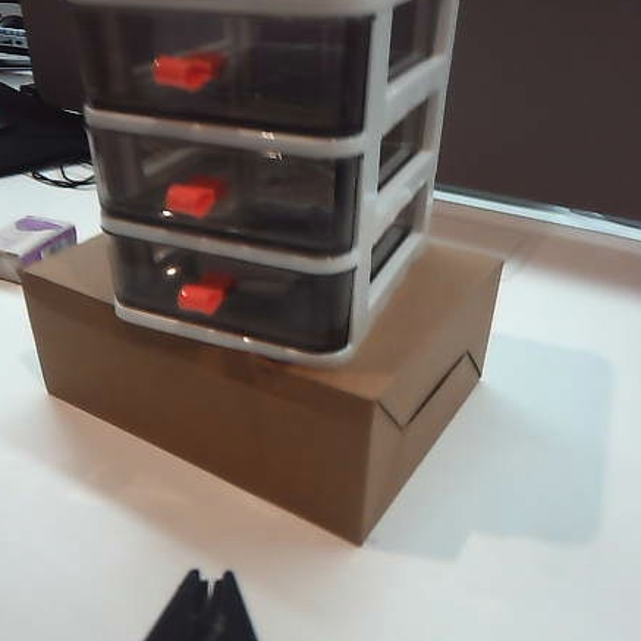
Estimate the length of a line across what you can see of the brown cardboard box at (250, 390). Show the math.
True size ≈ 26.7 cm
Edge pixels: (47, 385), (465, 396)
Size in pixels = √((465 - 47)² + (396 - 385)²) = 418 px
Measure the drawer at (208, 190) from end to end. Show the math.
True size ≈ 11.5 cm
Edge pixels: (99, 179), (355, 207)
Size in pixels = √((355 - 99)² + (207 - 179)²) = 258 px
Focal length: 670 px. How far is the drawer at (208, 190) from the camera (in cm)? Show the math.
Distance = focal length · true size / size in pixels = 670 · 11.5 / 258 = 29.9 cm
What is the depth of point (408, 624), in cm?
29.5
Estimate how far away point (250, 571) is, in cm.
32.0
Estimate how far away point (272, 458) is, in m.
0.340
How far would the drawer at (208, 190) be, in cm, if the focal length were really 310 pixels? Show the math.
Distance = focal length · true size / size in pixels = 310 · 11.5 / 258 = 13.8 cm
